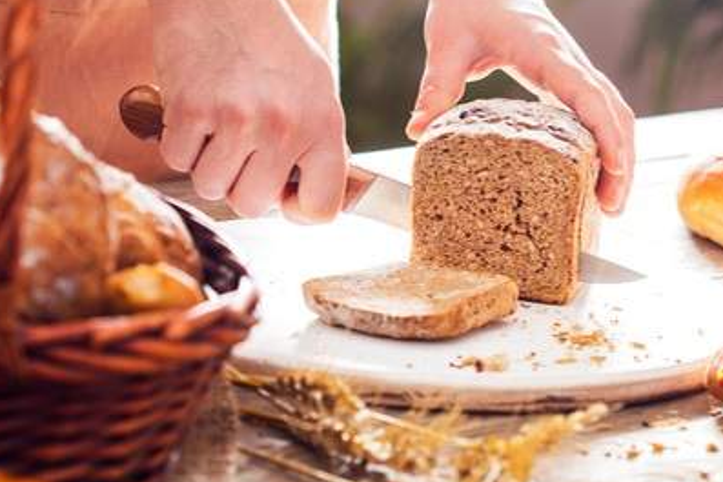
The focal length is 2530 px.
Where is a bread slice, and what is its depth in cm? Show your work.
Location: (412, 301)
Edge pixels: (305, 301), (514, 301)
Size in the image = 514 − 305 = 209 px
True size ≈ 10.6 cm
Depth = focal length × true size ÷ size in the image = 2530 × 10.6 ÷ 209 = 128.3 cm
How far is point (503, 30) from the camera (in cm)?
144.6
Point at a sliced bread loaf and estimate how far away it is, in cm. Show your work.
Location: (507, 195)
Edge pixels: (447, 113), (576, 288)
Size in the image = √((576 − 447)² + (288 − 113)²) = 217 px
True size ≈ 11.9 cm
Depth = focal length × true size ÷ size in the image = 2530 × 11.9 ÷ 217 = 138.7 cm
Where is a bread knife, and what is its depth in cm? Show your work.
Location: (357, 186)
Edge pixels: (117, 102), (634, 281)
Size in the image = √((634 − 117)² + (281 − 102)²) = 547 px
True size ≈ 30.1 cm
Depth = focal length × true size ÷ size in the image = 2530 × 30.1 ÷ 547 = 139.2 cm
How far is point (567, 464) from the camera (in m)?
1.150
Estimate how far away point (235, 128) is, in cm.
125.3
